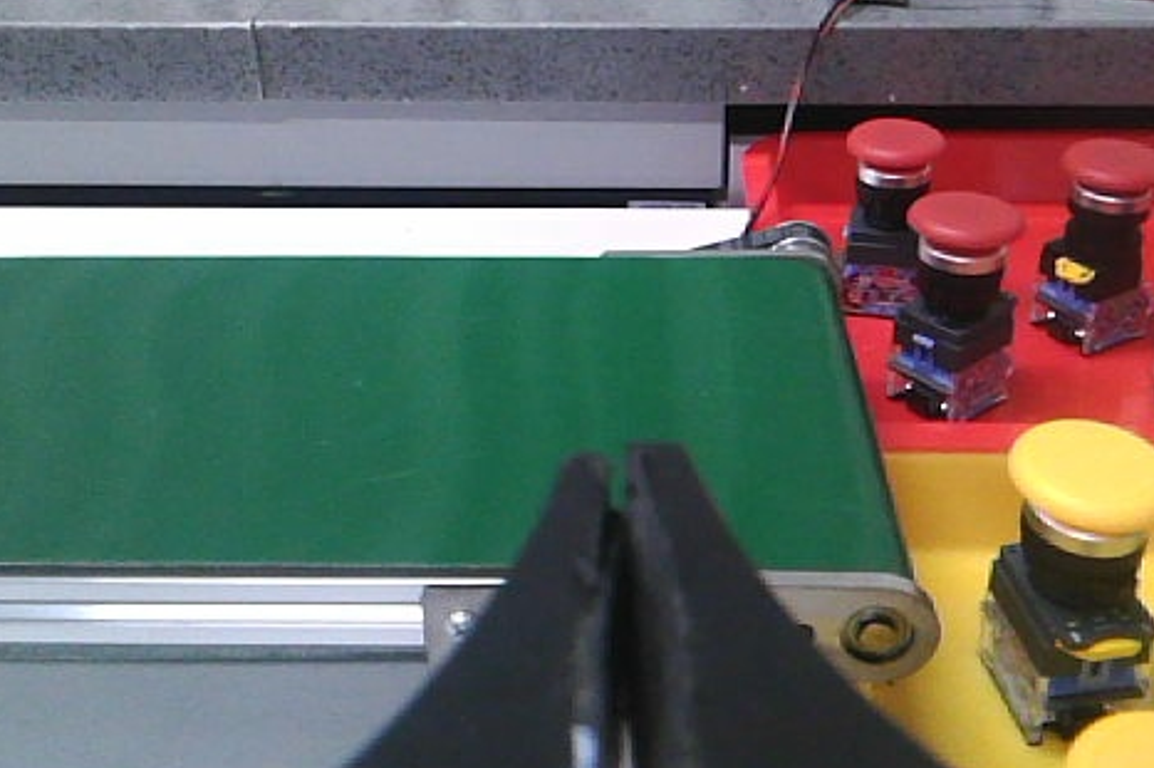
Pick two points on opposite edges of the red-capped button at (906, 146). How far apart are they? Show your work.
Physical size ≈ 3.6 cm
Opposite edges: (848, 146), (944, 146)
Size in pixels = 944 - 848 = 96 px
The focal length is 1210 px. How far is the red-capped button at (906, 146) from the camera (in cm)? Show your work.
Distance from the camera = focal length * physical size / size in pixels = 1210 * 3.6 / 96 = 45.4 cm
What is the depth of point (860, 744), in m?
0.067
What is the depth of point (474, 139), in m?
0.596
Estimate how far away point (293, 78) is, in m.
0.571
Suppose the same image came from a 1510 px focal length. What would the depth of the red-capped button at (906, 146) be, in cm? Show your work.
Distance from the camera = focal length * physical size / size in pixels = 1510 * 3.6 / 96 = 56.6 cm
